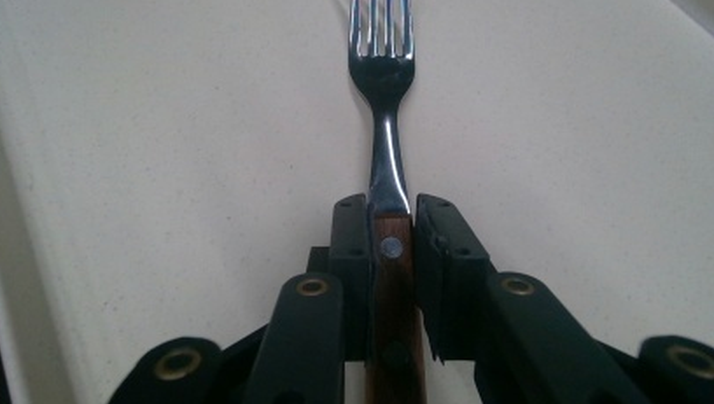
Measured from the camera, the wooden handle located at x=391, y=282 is 86 millimetres away.
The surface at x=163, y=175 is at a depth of 118 millimetres.
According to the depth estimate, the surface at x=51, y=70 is 130 millimetres from the camera.
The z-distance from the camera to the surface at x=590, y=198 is 125 millimetres.
